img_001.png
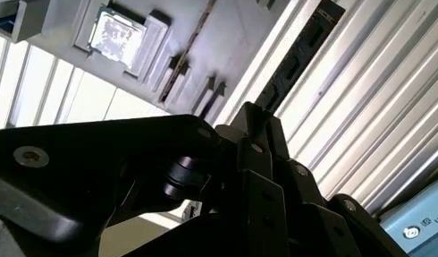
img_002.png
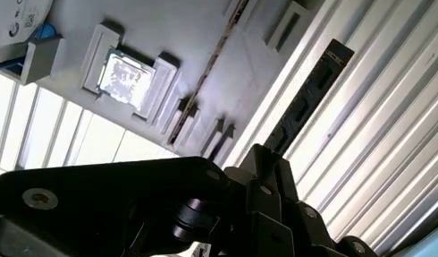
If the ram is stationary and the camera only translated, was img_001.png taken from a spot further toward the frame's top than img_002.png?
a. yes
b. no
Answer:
b. no
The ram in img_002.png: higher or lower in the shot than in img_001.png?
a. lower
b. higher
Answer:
a. lower
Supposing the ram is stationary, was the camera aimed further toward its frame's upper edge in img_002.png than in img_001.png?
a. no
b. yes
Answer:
b. yes
